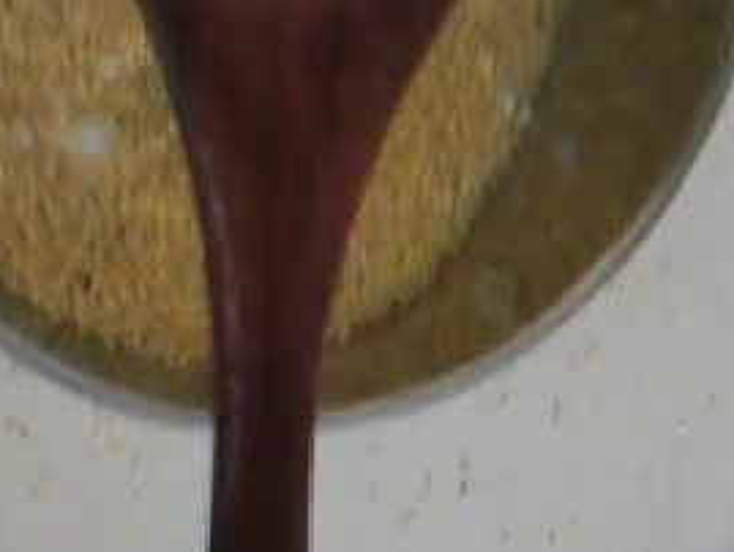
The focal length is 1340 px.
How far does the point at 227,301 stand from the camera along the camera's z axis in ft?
0.326

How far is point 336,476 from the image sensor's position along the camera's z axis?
10.98 inches

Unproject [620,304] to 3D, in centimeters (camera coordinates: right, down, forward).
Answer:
(5.4, 0.6, 29.2)

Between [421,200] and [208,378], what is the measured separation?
0.154 ft

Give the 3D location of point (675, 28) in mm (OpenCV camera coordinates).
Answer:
(47, -37, 214)

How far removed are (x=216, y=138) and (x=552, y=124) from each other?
13.7 centimetres

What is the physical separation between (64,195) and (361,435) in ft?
0.340

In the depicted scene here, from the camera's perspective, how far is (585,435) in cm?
29.8

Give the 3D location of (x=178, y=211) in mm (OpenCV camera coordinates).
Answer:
(-29, -10, 206)

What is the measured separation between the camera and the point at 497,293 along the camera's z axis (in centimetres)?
21.7

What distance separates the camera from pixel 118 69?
0.199 m

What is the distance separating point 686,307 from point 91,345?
0.149 metres

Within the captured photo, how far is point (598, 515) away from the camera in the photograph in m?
0.304

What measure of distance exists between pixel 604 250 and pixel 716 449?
11.7cm

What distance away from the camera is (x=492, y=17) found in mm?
223

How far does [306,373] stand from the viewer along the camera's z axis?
0.328ft

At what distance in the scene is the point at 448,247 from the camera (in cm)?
22.8

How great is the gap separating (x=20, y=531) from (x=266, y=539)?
0.172 meters
